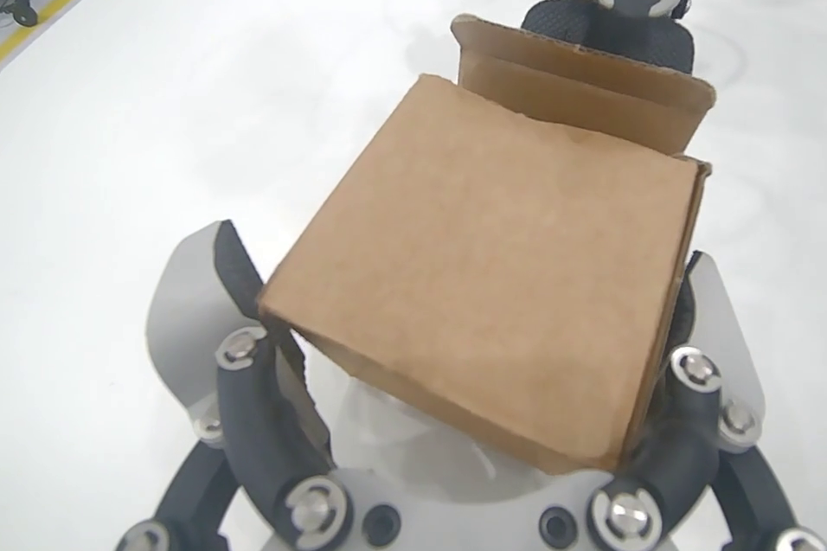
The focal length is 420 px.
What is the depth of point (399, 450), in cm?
14.4
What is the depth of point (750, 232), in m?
0.195
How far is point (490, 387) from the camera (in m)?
0.082
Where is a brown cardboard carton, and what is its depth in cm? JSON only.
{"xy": [492, 266], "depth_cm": 9.4}
